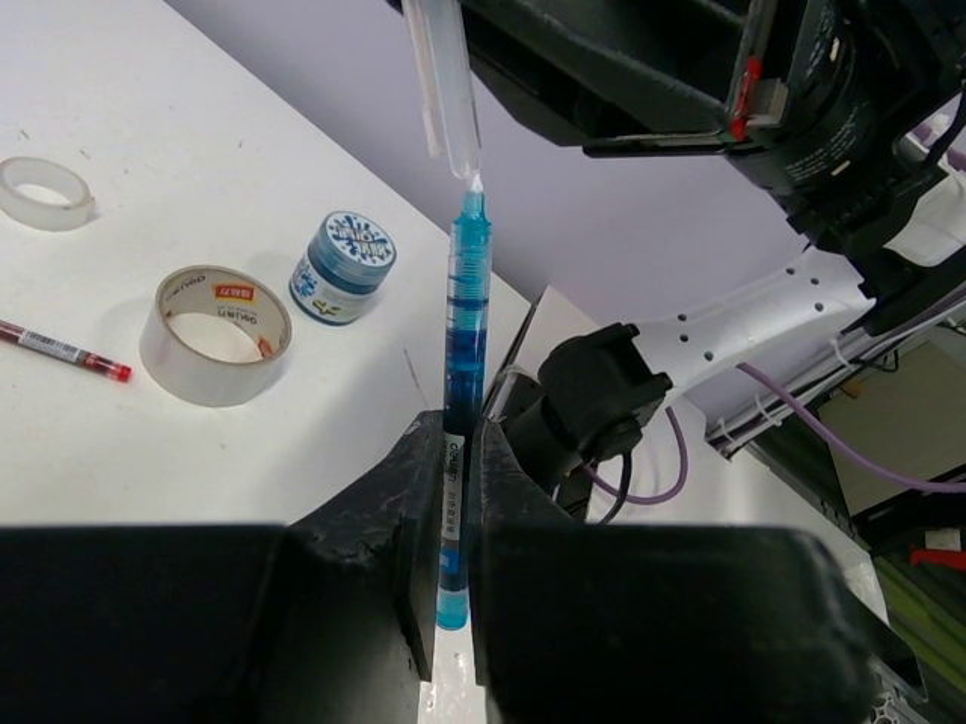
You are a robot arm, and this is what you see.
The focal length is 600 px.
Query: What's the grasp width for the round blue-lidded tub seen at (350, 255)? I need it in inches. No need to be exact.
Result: around 2 in
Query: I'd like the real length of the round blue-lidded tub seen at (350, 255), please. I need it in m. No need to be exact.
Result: around 0.09 m
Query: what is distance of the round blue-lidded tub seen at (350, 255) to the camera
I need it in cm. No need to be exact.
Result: around 45 cm
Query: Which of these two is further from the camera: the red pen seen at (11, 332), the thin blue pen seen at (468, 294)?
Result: the red pen
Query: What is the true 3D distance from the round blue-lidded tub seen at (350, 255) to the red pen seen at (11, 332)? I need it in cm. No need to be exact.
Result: around 21 cm
